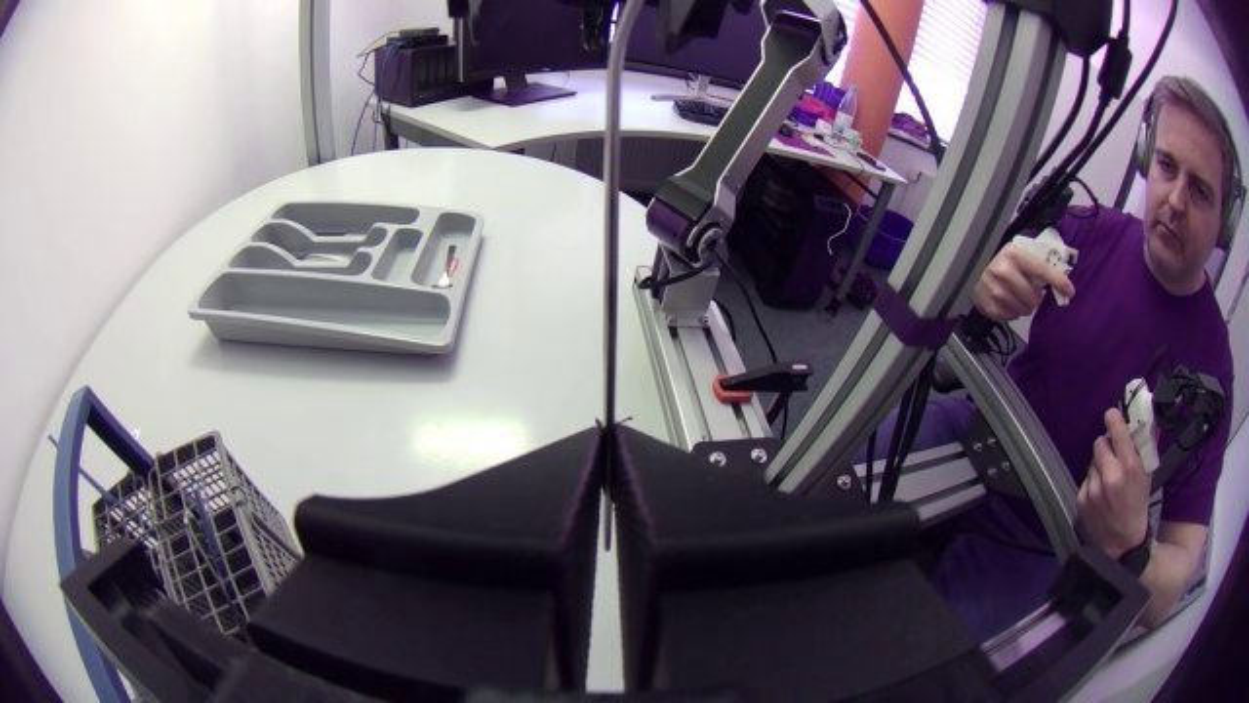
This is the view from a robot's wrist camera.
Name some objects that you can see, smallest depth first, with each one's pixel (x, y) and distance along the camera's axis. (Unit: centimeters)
- orange black clamp: [783, 379], 40.8 cm
- white desk: [525, 372], 45.4 cm
- gray cutlery tray: [342, 276], 45.5 cm
- white desk: [457, 122], 110.3 cm
- black desktop computer: [414, 67], 111.6 cm
- black computer monitor: [510, 40], 114.1 cm
- black computer monitor: [730, 57], 156.3 cm
- black desktop computer: [789, 217], 173.6 cm

